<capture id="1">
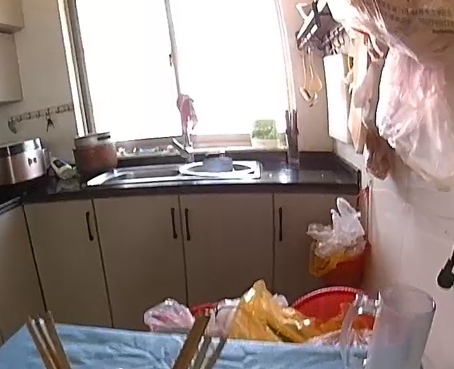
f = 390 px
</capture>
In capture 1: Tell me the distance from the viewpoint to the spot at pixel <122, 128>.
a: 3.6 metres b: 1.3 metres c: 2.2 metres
c: 2.2 metres
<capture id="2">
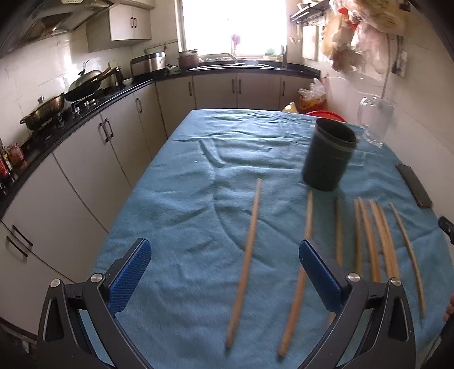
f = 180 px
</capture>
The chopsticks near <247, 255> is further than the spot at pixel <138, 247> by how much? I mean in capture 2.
0.1 metres
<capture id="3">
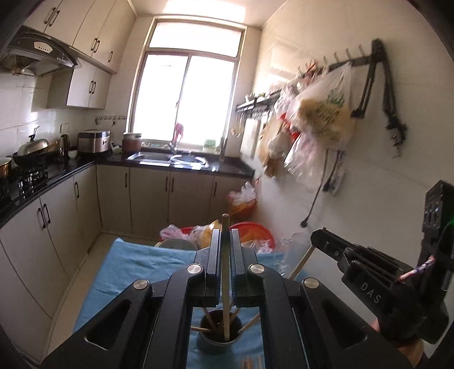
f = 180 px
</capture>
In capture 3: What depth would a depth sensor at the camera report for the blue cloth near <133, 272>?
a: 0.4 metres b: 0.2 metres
a: 0.4 metres
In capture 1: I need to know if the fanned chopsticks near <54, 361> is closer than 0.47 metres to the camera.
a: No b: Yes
b: Yes
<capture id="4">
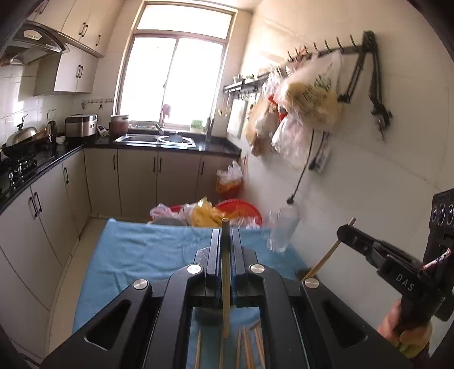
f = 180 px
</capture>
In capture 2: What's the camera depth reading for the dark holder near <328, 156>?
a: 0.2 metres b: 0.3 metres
a: 0.2 metres
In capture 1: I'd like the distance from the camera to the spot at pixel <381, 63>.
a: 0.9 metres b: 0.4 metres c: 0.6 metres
a: 0.9 metres
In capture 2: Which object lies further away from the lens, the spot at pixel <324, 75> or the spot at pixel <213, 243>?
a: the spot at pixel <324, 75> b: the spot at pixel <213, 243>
a: the spot at pixel <324, 75>
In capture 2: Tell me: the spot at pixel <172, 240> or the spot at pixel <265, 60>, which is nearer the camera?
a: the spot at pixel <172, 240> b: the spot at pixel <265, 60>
a: the spot at pixel <172, 240>
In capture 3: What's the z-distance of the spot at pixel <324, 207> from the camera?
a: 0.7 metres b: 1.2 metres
a: 0.7 metres
